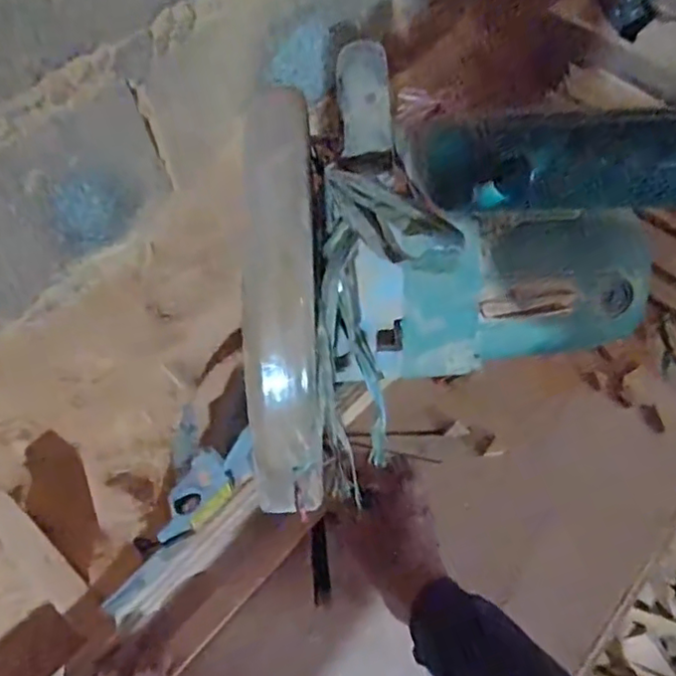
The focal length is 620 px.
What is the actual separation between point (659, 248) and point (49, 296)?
68.3 cm

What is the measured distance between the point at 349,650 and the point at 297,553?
3.44 inches

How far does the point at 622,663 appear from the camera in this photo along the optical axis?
1157 millimetres

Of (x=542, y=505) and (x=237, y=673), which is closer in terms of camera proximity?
(x=237, y=673)

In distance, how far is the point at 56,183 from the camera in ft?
2.075

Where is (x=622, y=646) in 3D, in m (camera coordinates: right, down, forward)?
(0.538, 0.583, 1.164)

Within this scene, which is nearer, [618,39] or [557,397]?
[557,397]

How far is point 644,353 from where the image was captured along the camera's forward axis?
62.6cm

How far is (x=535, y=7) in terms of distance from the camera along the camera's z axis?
811 mm

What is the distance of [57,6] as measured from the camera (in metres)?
0.531

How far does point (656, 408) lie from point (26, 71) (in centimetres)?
66.5

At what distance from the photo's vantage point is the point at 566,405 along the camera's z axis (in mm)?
615

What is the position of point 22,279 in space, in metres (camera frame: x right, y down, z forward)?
(-0.343, -0.063, 0.669)

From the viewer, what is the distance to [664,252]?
65.4cm

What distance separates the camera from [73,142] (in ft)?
2.032

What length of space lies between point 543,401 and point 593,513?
0.114 m

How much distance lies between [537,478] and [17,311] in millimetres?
583

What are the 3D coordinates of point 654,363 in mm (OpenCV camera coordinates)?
(321, 26, 625)

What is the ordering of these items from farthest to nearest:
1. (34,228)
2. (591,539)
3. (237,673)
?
(34,228), (591,539), (237,673)

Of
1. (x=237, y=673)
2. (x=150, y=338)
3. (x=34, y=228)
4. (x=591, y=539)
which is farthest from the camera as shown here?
(x=150, y=338)

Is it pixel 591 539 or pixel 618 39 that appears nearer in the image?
pixel 591 539

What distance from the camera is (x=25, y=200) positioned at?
2.021 feet

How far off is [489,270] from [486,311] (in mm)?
23
